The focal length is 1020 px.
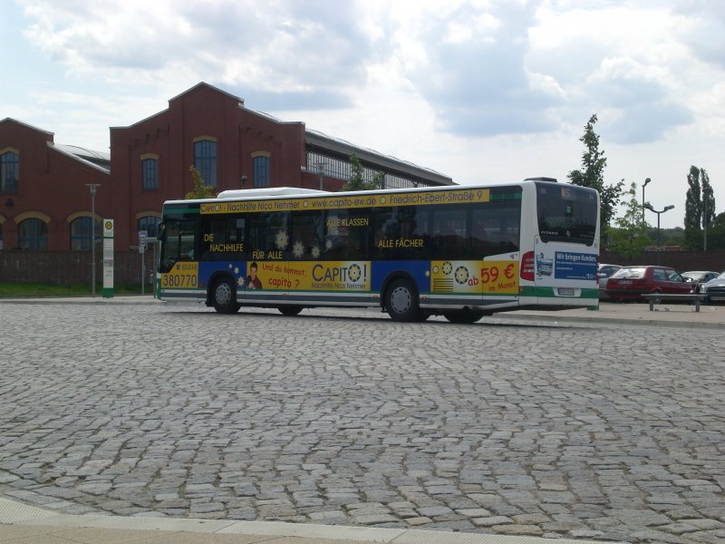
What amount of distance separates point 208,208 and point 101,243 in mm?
40011

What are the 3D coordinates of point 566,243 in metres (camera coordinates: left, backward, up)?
(-4.59, -22.94, 0.64)

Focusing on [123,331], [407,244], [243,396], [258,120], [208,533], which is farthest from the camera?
[258,120]

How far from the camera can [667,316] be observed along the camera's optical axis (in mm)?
28266

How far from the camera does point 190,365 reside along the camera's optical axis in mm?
13578

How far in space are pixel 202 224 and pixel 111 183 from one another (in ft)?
142

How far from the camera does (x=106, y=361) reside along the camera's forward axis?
14.2 m

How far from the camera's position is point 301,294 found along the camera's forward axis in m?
26.5

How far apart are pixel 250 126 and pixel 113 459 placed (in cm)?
6097

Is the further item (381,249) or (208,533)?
(381,249)

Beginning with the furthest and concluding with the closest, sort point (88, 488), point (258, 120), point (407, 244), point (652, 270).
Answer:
point (258, 120) > point (652, 270) > point (407, 244) > point (88, 488)

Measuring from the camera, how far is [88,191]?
69.9 meters

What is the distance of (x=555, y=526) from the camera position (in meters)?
5.54

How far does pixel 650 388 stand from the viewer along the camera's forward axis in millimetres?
11031

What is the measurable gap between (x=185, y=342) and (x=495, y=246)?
832cm

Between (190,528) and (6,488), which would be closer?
(190,528)

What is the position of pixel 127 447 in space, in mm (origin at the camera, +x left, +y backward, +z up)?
(1850, -8023, -1379)

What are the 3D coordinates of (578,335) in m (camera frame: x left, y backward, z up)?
(-4.16, -19.66, -1.23)

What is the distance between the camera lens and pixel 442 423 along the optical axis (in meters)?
8.80

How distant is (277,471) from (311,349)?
8864 mm

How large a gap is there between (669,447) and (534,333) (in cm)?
1279

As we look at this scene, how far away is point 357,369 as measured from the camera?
1296 centimetres

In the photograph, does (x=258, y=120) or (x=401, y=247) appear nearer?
(x=401, y=247)
